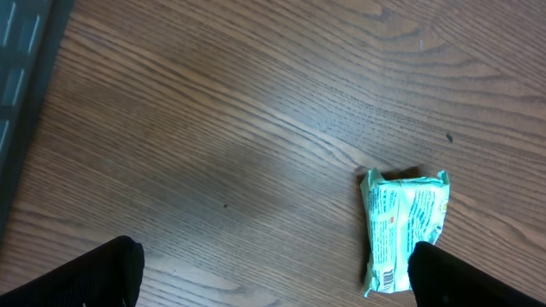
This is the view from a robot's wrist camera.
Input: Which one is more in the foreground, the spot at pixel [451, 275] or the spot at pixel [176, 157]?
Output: The spot at pixel [451, 275].
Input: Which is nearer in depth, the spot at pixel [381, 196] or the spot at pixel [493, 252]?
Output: The spot at pixel [381, 196].
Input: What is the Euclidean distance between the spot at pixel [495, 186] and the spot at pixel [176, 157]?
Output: Approximately 30.9 cm.
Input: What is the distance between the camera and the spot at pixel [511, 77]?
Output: Approximately 26.5 cm.
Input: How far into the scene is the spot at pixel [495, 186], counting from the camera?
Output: Approximately 27.6 cm.
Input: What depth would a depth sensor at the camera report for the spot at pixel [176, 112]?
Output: Approximately 24.1 cm.
